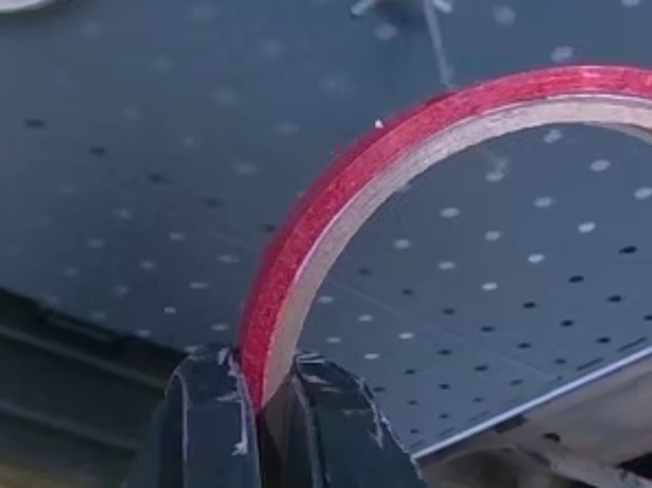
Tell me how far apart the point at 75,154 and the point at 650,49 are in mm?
185

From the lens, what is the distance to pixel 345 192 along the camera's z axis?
11.3 centimetres

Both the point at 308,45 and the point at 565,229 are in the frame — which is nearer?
the point at 308,45

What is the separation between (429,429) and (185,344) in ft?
0.496

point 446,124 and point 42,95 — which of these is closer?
point 446,124

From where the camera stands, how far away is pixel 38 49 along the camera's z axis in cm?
26.5

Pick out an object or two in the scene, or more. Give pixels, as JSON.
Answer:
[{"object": "red tape ring", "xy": [574, 361]}]

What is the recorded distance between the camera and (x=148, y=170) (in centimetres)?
30.9

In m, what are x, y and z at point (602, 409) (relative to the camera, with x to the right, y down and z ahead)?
(0.352, 0.217, 1.171)

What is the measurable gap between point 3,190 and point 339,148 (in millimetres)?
124

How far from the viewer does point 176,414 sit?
10.3 centimetres

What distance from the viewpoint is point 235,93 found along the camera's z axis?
28.3 cm

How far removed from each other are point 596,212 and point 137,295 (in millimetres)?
183

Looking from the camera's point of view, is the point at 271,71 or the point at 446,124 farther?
the point at 271,71

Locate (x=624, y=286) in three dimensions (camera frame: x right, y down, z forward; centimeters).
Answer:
(11.9, 1.9, 37.4)

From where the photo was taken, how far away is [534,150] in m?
0.310

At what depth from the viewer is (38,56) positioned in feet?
0.873

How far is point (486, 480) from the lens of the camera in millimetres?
1284
